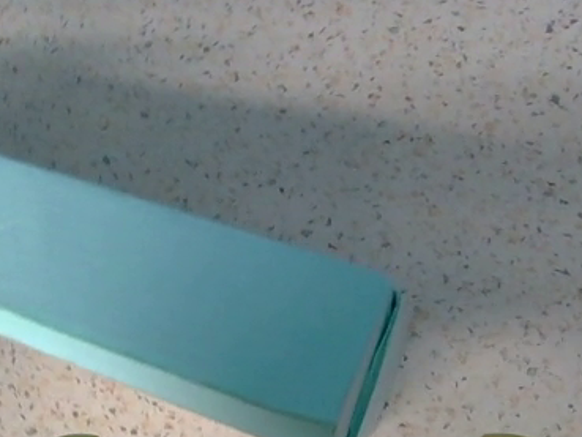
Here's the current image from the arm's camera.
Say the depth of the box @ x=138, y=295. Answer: 139mm.
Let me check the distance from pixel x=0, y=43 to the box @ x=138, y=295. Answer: 224mm.
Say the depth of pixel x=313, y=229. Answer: 250mm.
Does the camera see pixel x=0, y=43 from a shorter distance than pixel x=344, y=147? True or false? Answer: False.
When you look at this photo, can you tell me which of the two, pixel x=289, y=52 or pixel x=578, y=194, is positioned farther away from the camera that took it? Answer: Pixel x=289, y=52.
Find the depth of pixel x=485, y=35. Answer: 257mm.
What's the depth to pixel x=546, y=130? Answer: 242mm.
